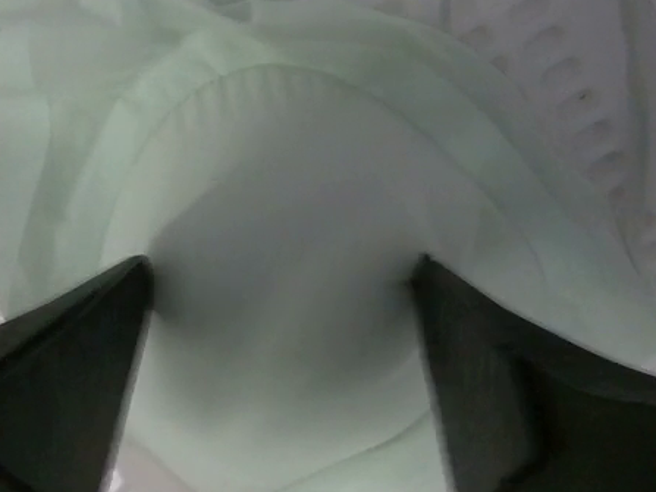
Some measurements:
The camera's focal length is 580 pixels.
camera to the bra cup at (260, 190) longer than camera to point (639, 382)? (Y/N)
Y
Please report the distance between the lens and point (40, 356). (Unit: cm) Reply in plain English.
In camera coordinates, point (40, 356) has a depth of 9.0 centimeters.
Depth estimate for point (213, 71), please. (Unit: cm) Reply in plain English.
Seen from the camera, point (213, 71) lies at a depth of 14.0 centimeters.
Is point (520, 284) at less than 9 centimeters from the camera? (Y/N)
N
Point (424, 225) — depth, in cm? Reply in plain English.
Seen from the camera, point (424, 225) lies at a depth of 13.9 centimeters.
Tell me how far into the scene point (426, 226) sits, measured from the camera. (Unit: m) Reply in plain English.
Point (426, 226) appears at a camera distance of 0.139 meters.
